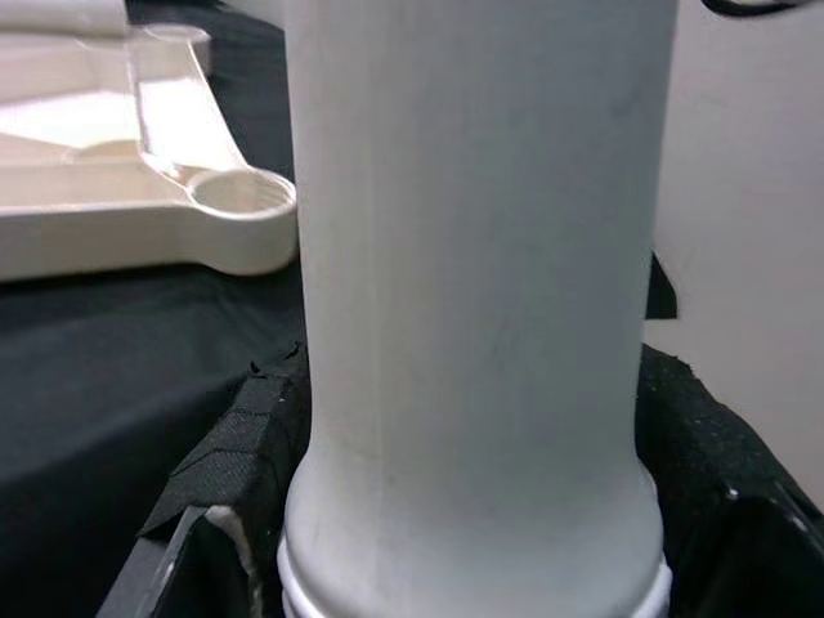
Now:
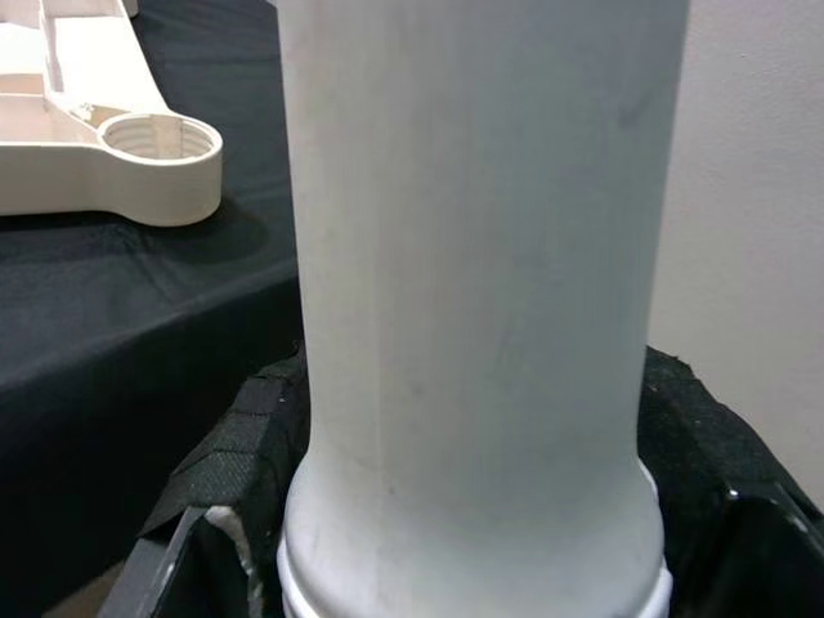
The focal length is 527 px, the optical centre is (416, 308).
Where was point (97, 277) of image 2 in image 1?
[188, 325]
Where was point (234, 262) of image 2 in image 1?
hidden
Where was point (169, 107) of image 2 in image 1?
[247, 163]
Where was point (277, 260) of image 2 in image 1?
hidden
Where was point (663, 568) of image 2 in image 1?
moved
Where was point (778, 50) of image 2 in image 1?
out of view
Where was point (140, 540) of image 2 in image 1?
on the gripper
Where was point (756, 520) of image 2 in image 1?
on the gripper
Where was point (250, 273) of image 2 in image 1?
hidden
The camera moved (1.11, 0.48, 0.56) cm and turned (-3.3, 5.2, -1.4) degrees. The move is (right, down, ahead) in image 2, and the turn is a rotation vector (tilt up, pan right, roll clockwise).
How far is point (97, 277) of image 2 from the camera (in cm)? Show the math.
Same point in image 1: (188, 325)
Lens distortion: small
Without the rotation = (188, 325) rotated by (3.3, -5.2, 1.4) degrees = (129, 288)
Parallax in x = 129 − 97 = 32 px
Pixels from centre = 129 − 416 = -287 px
Depth = (focal length × move right − pixels from centre × move ahead) / parallax = (527 × 1.11 − (-287) × 0.56) / 32 = (584.97 − (-160.72)) / 32 = 745.69 / 32 = 23.3 cm
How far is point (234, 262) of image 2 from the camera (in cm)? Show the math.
Same point in image 1: hidden, so can't triangulate
Depth by eye ≈ 25.5 cm
